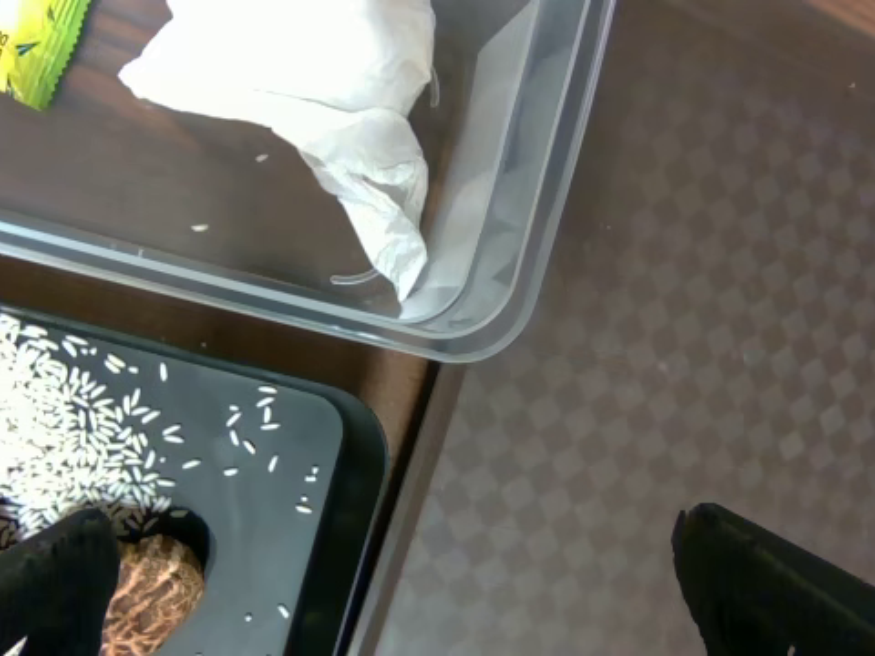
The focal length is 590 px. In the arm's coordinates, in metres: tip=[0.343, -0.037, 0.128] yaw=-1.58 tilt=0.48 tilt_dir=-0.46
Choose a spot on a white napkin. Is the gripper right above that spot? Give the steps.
White napkin: at (310, 70)
Going straight down, the gripper lands at: (318, 407)
Gap right in the picture ≈ -0.005 m
Gap up in the picture ≈ 0.121 m
Picture right, in the arm's axes = (cos(yaw), sin(yaw)) = (cos(-1.58), sin(-1.58)) = (-0.009, -1.000)
Picture up, in the arm's axes = (-sin(yaw), cos(yaw)) = (1.000, -0.009)
Move = gap right × picture right + gap up × picture up = -0.005 × (-0.009, -1.000) + 0.121 × (1.000, -0.009) = (0.121, 0.004) m
Target = tip + move = (0.343, -0.037) + (0.121, 0.004) = (0.464, -0.033) m
Length of the move = √(0.121² + 0.004²) = 0.121 m
Lined up (within 0.02 m)? 0.121 ≥ 0.02, so no
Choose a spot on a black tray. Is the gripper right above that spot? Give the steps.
Black tray: at (274, 549)
Going straight down, the gripper lands at: (318, 407)
Gap right in the picture ≈ -0.017 m
Gap up in the picture ≈ -0.054 m
Picture right, in the arm's axes = (cos(yaw), sin(yaw)) = (cos(-1.58), sin(-1.58)) = (-0.009, -1.000)
Picture up, in the arm's axes = (-sin(yaw), cos(yaw)) = (1.000, -0.009)
Move = gap right × picture right + gap up × picture up = -0.017 × (-0.009, -1.000) + (-0.054) × (1.000, -0.009) = (-0.054, 0.017) m
Target = tip + move = (0.343, -0.037) + (-0.054, 0.017) = (0.289, -0.020) m
Length of the move = √((-0.054)² + 0.017²) = 0.057 m
Lined up (within 0.02 m)? 0.057 ≥ 0.02, so no
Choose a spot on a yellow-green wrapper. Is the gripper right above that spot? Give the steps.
Yellow-green wrapper: at (2, 39)
Going straight down, the gripper lands at: (318, 407)
Gap right in the picture ≈ -0.102 m
Gap up in the picture ≈ 0.123 m
Picture right, in the arm's axes = (cos(yaw), sin(yaw)) = (cos(-1.58), sin(-1.58)) = (-0.009, -1.000)
Picture up, in the arm's axes = (-sin(yaw), cos(yaw)) = (1.000, -0.009)
Move = gap right × picture right + gap up × picture up = -0.102 × (-0.009, -1.000) + 0.123 × (1.000, -0.009) = (0.124, 0.101) m
Target = tip + move = (0.343, -0.037) + (0.124, 0.101) = (0.467, 0.064) m
Length of the move = √(0.124² + 0.101²) = 0.160 m
Lined up (within 0.02 m)? 0.160 ≥ 0.02, so no
